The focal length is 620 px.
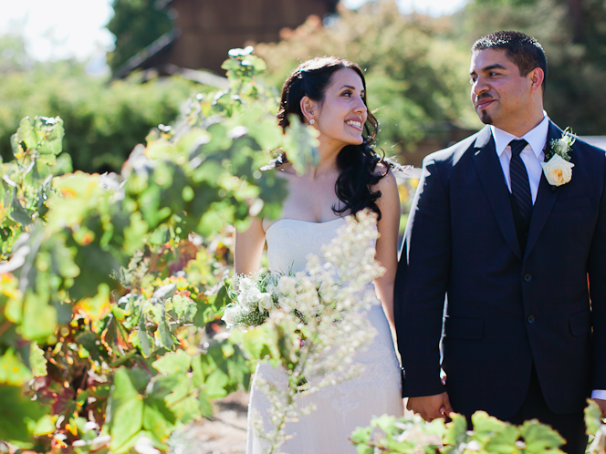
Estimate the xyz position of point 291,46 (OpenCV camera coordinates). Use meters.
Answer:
(-0.30, -4.57, 15.78)

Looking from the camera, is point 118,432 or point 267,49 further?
point 267,49

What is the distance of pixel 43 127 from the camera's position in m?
2.35

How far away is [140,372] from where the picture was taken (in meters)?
1.18

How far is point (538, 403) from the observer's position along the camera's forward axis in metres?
2.26

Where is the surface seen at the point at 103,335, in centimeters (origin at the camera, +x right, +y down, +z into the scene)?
(-76, 41, 232)

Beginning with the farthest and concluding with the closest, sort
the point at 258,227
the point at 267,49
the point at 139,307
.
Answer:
the point at 267,49, the point at 258,227, the point at 139,307

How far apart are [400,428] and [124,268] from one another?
1618 mm

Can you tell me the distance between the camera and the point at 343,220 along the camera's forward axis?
2523 mm

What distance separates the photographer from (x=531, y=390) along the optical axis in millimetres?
2261

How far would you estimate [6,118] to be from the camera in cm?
1187

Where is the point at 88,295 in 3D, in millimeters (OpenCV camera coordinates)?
(-327, 105, 930)

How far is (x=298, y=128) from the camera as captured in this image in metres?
0.96

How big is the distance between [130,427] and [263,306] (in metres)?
0.97

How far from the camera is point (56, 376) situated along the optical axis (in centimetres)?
228

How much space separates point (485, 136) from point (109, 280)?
1782 millimetres

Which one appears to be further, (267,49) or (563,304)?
(267,49)

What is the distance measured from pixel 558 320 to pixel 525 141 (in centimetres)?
65

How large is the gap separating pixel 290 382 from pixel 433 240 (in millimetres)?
1051

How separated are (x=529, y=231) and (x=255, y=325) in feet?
3.27

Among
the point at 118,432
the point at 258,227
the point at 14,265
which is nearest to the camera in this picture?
the point at 14,265

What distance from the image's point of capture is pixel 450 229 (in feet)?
7.58
